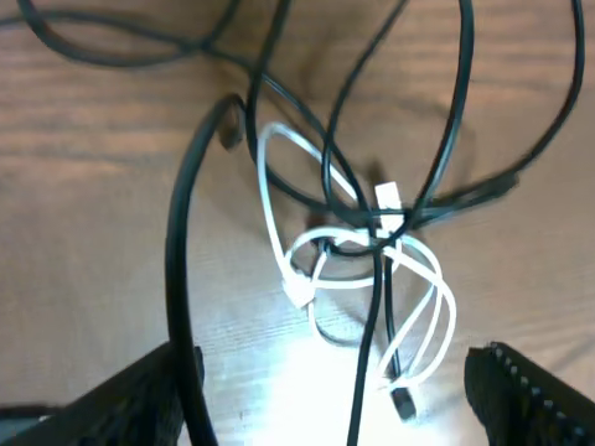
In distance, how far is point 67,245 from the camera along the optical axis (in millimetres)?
239

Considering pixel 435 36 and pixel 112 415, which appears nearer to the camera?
pixel 112 415

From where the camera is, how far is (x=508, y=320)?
10.47 inches

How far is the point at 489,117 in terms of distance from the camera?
0.836 feet

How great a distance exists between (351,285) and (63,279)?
167mm

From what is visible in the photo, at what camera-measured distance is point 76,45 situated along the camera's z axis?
0.760ft

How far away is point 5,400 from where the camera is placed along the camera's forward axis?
0.242 metres

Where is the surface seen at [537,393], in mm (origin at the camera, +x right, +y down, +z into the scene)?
(43, 31, 68)

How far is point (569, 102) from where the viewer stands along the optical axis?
25.9 cm

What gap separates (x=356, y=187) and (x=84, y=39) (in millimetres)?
173

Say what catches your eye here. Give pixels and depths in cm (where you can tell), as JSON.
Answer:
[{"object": "white cable", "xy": [268, 197]}, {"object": "knot", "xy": [378, 229], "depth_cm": 25.1}, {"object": "black cable", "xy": [462, 76]}]

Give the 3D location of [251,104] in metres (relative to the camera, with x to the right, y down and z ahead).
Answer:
(-0.027, -0.070, 0.242)

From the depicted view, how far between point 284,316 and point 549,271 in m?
0.187

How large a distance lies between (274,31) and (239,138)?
0.218 feet

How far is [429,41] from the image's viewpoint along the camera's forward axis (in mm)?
248

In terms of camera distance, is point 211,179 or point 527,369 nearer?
point 527,369

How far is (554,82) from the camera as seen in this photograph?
0.257 m

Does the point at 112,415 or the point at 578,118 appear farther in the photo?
the point at 578,118
